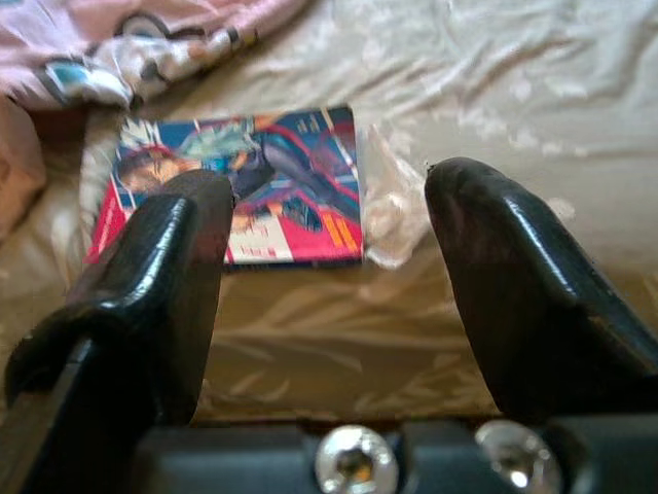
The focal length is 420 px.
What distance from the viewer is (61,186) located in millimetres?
345

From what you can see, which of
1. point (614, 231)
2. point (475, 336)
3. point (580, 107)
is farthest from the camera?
point (580, 107)

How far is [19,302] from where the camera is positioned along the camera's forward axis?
1.052ft

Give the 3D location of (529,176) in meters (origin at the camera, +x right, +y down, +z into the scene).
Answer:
(0.166, -0.055, 0.338)

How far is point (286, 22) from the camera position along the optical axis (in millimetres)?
462

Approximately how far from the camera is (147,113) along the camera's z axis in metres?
0.384

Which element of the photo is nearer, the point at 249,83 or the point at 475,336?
the point at 475,336

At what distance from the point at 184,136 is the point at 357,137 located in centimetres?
15.2

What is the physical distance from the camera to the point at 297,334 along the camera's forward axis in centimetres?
31.5

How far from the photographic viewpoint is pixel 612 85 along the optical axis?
0.388 meters

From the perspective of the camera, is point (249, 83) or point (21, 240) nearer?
point (21, 240)

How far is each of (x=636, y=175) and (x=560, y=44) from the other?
17.7 centimetres

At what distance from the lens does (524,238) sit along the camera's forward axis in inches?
2.45

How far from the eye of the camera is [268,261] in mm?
302

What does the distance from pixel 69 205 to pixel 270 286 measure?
18.1cm

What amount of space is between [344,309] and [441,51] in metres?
0.297

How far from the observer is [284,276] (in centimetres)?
30.8

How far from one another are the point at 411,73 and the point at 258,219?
22.7 cm

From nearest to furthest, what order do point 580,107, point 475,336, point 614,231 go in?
point 475,336
point 614,231
point 580,107

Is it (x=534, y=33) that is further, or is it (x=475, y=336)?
(x=534, y=33)

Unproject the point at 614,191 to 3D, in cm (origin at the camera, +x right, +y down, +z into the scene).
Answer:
(22.8, -4.1, 32.6)

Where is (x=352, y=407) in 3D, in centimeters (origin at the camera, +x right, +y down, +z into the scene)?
(2.5, 16.2, 41.3)

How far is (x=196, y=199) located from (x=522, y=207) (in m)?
0.054
